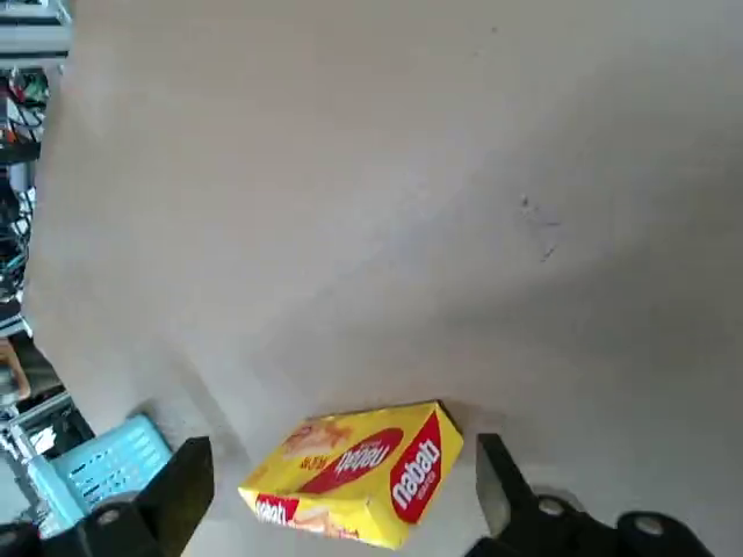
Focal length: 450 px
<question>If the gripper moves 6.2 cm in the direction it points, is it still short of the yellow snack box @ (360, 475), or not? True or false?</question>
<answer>true</answer>
